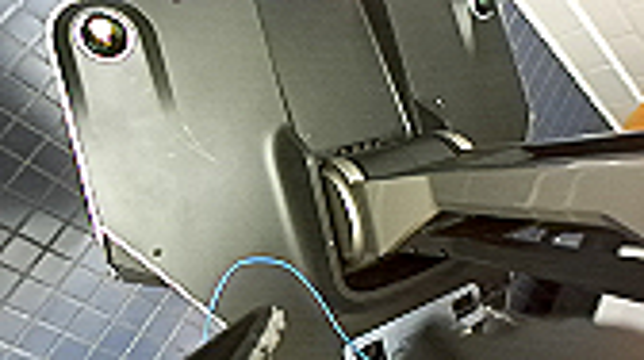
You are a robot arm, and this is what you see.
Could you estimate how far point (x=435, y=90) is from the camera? 19.8 inches
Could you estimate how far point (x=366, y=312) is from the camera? 17.0 inches
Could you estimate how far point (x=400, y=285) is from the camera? 16.6 inches
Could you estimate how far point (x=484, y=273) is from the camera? 19.8 inches
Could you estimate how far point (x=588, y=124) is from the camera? 38.2 inches
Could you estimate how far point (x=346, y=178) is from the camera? 13.9 inches
